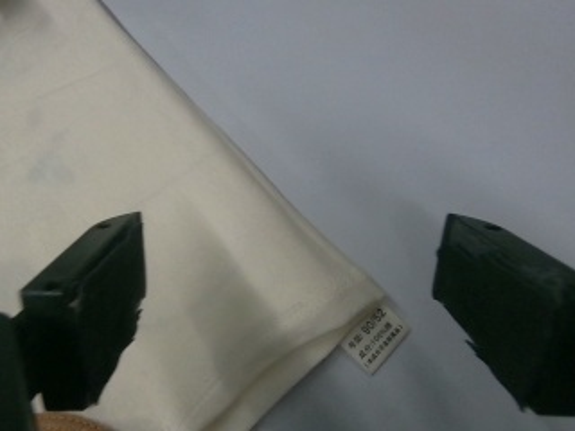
Checking: how far is the small white label at (376, 340) from my camera right now? Use a full sentence.
Measured from the camera, the small white label at (376, 340) is 0.122 metres away.

Is pixel (532, 47) nearer the camera than pixel (518, 273) is?
no

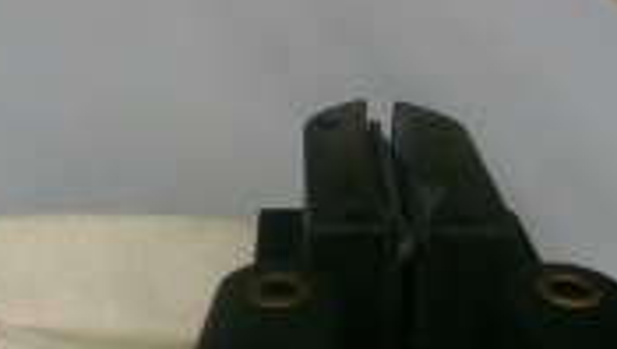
Checking: how far is pixel (252, 12) from my camera right now? Use a full sentence.
Measured from the camera, pixel (252, 12) is 0.255 metres away.

Is pixel (82, 340) nearer the camera than pixel (562, 142) is?
yes

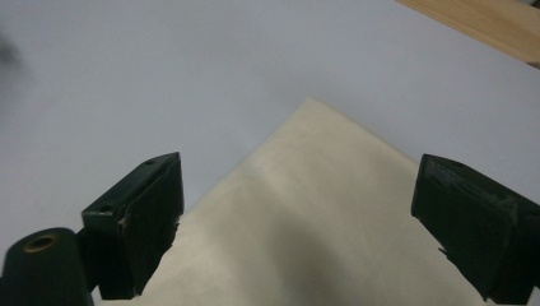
Checking: how far is pixel (157, 166) from my camera right now? Use a full sentence.
Measured from the camera, pixel (157, 166) is 0.082 metres away.

Is the wooden strip at (478, 24) nearer the camera than pixel (530, 186) is?
no

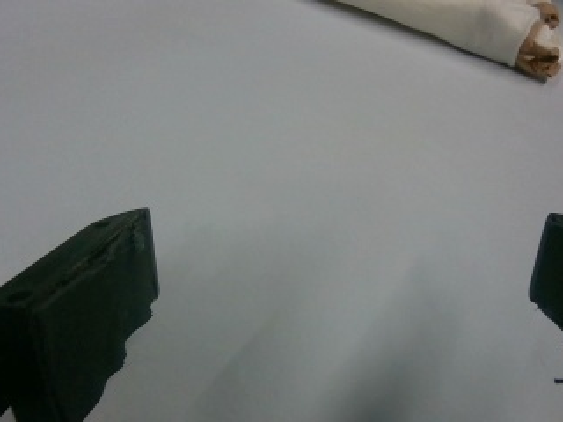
Checking: how far is the cloth at (463, 21) from my camera right now? Use a full sentence.
Measured from the camera, the cloth at (463, 21) is 0.242 metres away.

Is pixel (365, 87) nearer the camera than pixel (377, 174) is?
no

